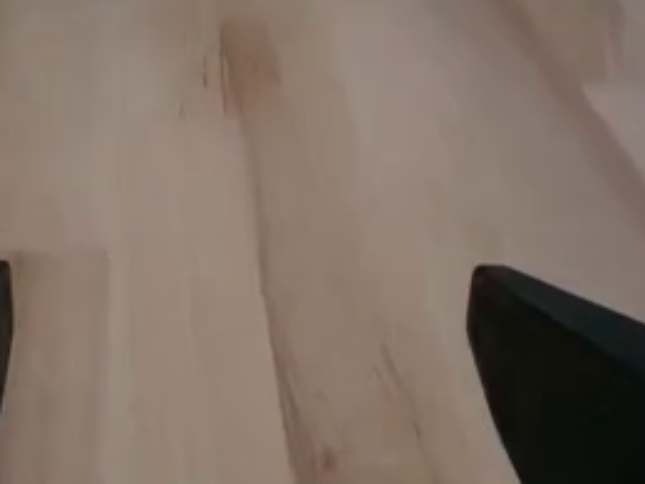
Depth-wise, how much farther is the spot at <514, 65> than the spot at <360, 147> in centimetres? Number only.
4.8
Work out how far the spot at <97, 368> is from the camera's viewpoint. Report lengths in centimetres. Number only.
21.8
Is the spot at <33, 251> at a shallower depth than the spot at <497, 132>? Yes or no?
Yes
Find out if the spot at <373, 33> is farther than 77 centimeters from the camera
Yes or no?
No
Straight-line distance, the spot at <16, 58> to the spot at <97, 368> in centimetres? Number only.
16.1
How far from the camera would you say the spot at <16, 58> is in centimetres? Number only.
31.4
